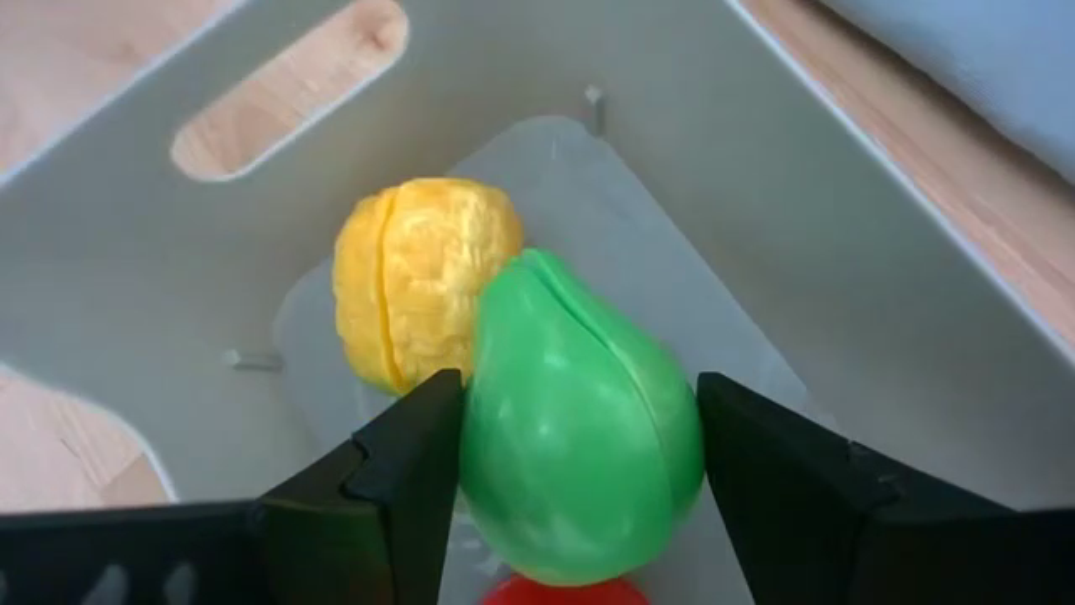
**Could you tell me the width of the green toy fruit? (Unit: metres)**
0.045

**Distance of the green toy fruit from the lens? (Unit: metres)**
0.089

